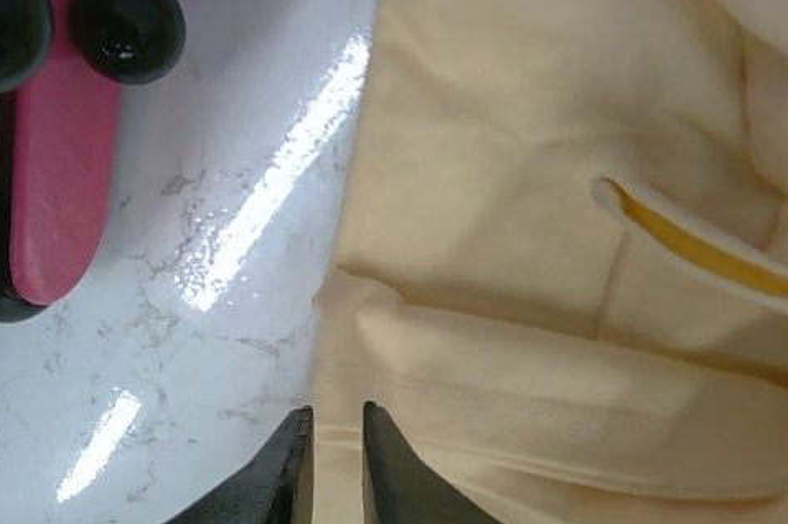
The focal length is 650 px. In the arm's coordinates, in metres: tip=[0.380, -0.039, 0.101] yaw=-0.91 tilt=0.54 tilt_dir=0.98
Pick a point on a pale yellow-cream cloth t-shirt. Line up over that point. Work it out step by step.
Pale yellow-cream cloth t-shirt: at (591, 290)
Spot straight below the gripper: (379, 320)
Gap right in the image ≈ 0.070 m
Gap up in the image ≈ 0.010 m
Image right, in the arm's axes = (cos(yaw), sin(yaw)) = (cos(-0.91), sin(-0.91)) = (0.614, -0.790)
Image up, in the arm's axes = (-sin(yaw), cos(yaw)) = (0.790, 0.614)
Move = gap right · image right + gap up · image up = 0.070 · (0.614, -0.790) + 0.010 · (0.790, 0.614) = (0.051, -0.049) m
Target = tip + move = (0.380, -0.039) + (0.051, -0.049) = (0.431, -0.088) m
Distance to move = √(0.051² + (-0.049)²) = 0.071 m
Already lined up (within 0.02 m)? 0.071 ≥ 0.02, so no
